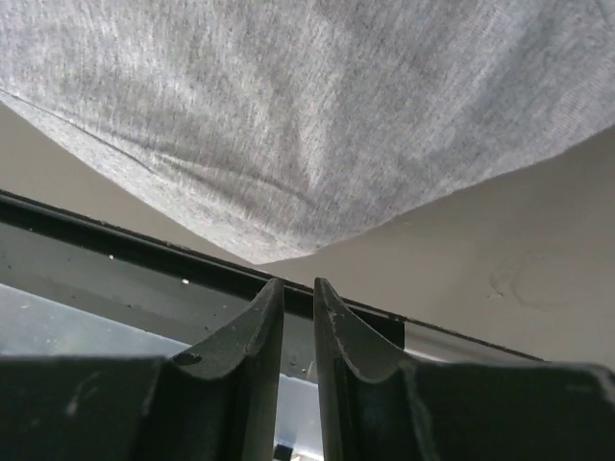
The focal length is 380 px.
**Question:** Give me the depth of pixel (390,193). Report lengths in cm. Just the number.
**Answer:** 14.1

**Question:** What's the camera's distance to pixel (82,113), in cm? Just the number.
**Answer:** 14.2

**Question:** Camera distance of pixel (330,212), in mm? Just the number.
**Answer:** 158

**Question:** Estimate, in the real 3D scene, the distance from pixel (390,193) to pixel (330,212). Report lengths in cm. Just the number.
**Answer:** 2.8

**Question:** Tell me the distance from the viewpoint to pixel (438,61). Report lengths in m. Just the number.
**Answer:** 0.099

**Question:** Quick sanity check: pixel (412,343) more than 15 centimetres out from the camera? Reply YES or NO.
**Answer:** YES

